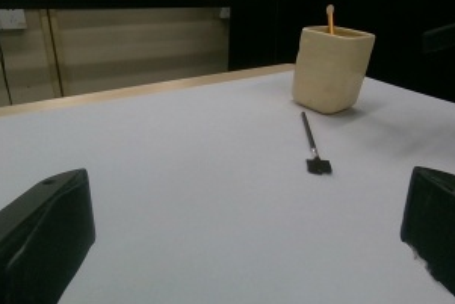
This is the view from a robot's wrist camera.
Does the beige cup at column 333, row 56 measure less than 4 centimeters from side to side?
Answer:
no
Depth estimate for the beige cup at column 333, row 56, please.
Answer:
43.7 centimeters
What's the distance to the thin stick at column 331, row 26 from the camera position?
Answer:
47.6 centimeters
